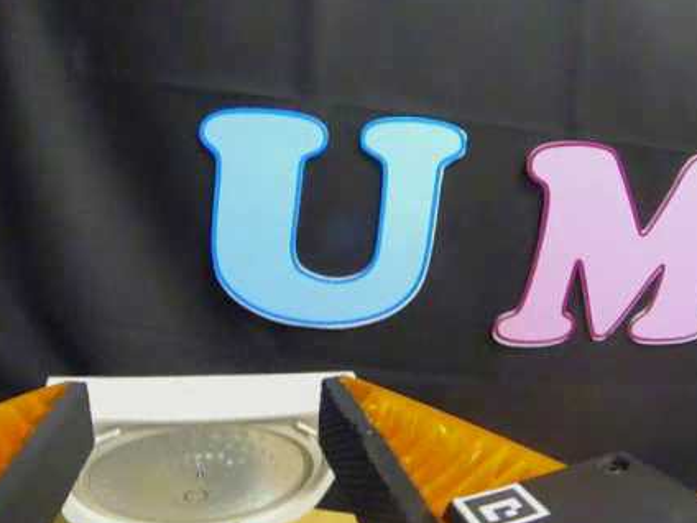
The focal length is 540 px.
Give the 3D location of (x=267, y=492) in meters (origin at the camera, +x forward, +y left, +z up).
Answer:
(0.431, 0.055, -0.239)

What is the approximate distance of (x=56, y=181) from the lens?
2.015ft

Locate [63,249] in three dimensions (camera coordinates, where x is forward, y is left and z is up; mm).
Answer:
(639, 382, 6)

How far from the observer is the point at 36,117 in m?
0.589

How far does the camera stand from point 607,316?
65.9 cm

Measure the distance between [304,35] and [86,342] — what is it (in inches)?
22.14

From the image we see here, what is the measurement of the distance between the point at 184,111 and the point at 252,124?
92mm

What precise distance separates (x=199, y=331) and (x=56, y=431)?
1.913 ft

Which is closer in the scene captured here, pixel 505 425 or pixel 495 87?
pixel 495 87

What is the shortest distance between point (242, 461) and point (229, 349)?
0.308 meters

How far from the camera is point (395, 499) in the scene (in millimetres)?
103

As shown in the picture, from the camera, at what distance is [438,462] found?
0.385 feet

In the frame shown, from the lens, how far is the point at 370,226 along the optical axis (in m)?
0.651

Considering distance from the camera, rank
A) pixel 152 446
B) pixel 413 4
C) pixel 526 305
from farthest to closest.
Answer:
pixel 526 305
pixel 413 4
pixel 152 446

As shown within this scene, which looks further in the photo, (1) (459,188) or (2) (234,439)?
(1) (459,188)

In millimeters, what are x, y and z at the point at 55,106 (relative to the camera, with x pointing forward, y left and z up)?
(595, 391, 229)

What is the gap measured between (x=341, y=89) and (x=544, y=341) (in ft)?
1.509

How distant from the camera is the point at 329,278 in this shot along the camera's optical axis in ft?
2.190

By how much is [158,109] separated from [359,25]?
28.9 centimetres

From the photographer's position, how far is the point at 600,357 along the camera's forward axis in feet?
2.211

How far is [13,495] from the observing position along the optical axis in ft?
0.281

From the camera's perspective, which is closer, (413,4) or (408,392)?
(413,4)

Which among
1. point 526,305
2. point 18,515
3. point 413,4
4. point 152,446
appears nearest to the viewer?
point 18,515
